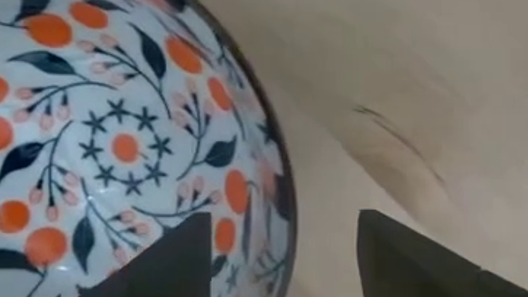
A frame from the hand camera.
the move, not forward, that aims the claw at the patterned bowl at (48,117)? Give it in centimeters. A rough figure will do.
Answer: 7 to the left and 1 up
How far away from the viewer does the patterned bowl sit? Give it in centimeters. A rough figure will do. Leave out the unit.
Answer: 15
